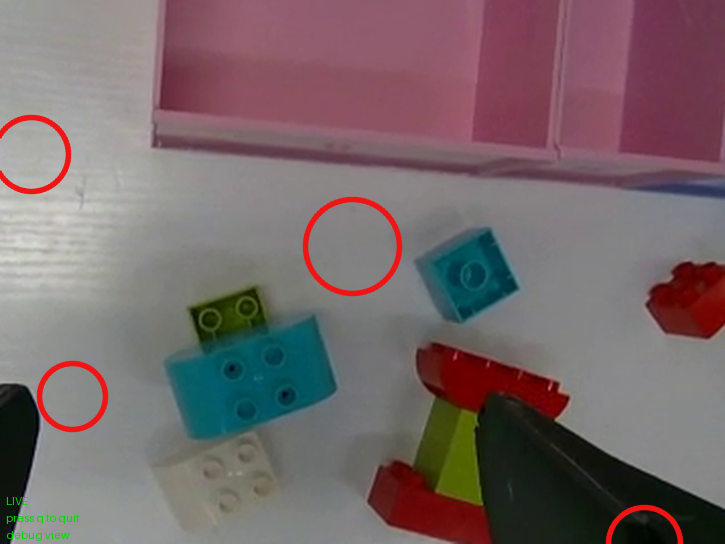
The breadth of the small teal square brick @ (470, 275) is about 3.7 centimeters.
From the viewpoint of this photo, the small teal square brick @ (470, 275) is 36.1 centimeters away.
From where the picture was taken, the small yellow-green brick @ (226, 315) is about 33.7 centimeters away.
